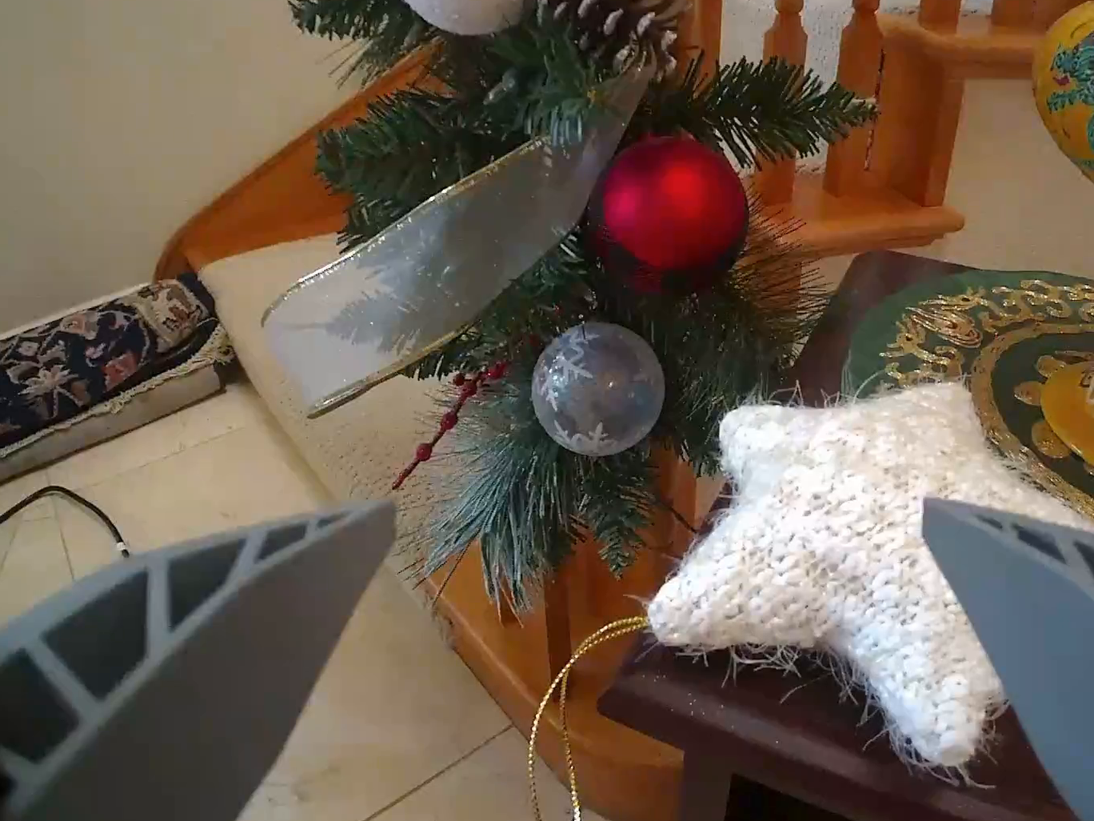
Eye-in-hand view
Prompt: In a depth image where larger numbers mean farther from the camera, which would have the smaller value, the star or the red ball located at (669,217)?
A. the red ball B. the star
Response: B.

Prompt: If the camera pans right, will the star drift toward the middle of the frame?
A. yes B. no
Response: A.

